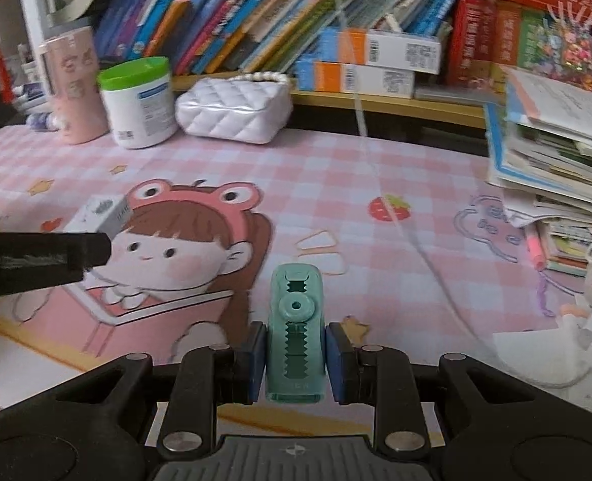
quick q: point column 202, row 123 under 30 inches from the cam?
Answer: yes
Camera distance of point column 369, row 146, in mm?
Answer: Somewhere near 439 millimetres.
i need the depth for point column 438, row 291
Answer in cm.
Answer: 26.8 centimetres.
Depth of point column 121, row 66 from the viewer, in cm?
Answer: Point column 121, row 66 sits about 43.6 centimetres away.
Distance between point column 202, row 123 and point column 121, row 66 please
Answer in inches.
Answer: approx 6.2 inches
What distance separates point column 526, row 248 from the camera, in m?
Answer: Approximately 0.300 metres.
